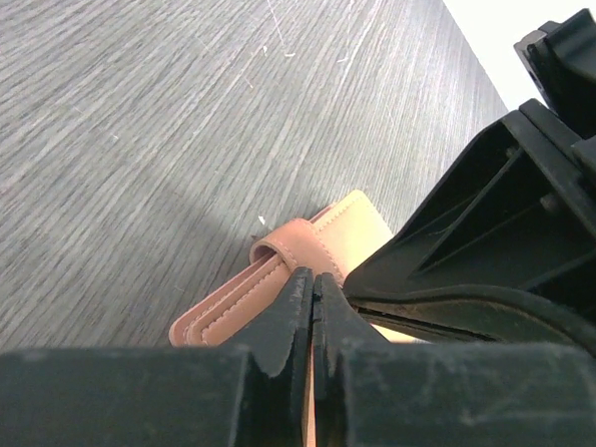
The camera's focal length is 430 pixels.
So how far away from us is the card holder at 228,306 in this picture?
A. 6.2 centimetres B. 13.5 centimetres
B
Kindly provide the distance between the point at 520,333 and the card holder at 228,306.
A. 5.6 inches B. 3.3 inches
B
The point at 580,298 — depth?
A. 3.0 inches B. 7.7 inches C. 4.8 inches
A
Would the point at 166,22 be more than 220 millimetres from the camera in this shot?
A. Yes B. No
B
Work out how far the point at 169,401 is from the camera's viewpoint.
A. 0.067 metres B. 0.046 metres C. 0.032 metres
C
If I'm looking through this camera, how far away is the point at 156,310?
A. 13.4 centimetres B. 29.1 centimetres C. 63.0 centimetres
A
